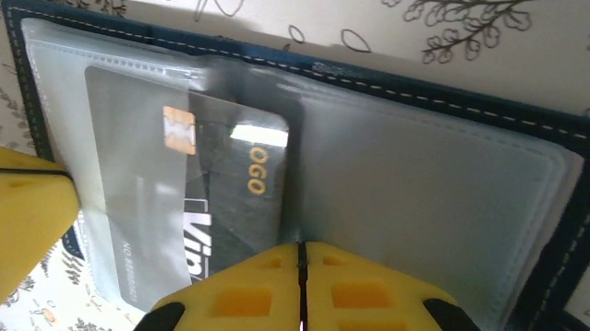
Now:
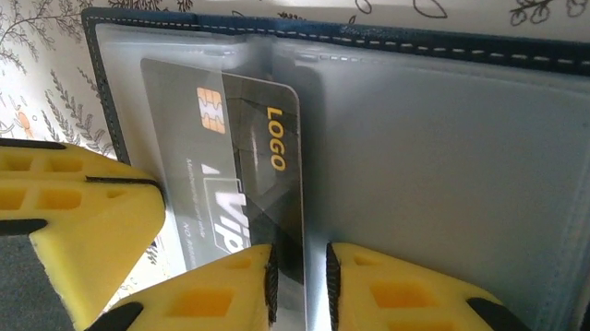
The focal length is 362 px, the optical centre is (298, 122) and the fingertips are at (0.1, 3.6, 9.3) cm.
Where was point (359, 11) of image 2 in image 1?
[293, 40]
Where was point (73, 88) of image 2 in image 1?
out of view
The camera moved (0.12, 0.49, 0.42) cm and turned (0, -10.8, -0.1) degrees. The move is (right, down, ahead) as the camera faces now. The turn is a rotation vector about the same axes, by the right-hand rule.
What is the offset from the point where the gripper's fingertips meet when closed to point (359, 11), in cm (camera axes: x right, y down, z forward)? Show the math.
Match in image 1: (293, 40)
Lens distortion: small
With the camera's turn undone = (293, 40) rotated by (0, 10.8, 0.1) degrees = (362, 39)
Parallax in y = 39 - 11 = 28 px
Pixels from centre = 39 - 122 = -83 px
Depth = (focal length * move down - pixels from centre * move ahead) / parallax = (362 * 0.49 - (-83) * 0.42) / 28 = (177.38 - (-34.86)) / 28 = 212.24 / 28 = 7.6 cm
Right of the camera = (x - centre x) * depth / focal length = (359 - 298) * 7.6 / 362 = 1.3 cm
Down from the camera = (y - centre y) * depth / focal length = (11 - 122) * 7.6 / 362 = -2.3 cm
From the fingertips = (right, down, depth) - fingertips = (1.3, -2.3, 7.6) - (0.1, 3.6, 9.3) = (1.2, -5.9, -1.7) cm
If I closed now, would that point be between the fingertips? no
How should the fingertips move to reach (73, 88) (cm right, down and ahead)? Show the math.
Match in image 1: out of view, so can't triangulate
Estimated depth ≈ 16.3 cm
Right of the camera ≈ -10.3 cm
Down from the camera ≈ -1.6 cm
From the fingertips = (right, down, depth) - fingertips = (-10.3, -1.6, 16.3) - (0.1, 3.6, 9.3) = (-10.4, -5.2, 7.0) cm
If I closed now, would that point be between the fingertips? no
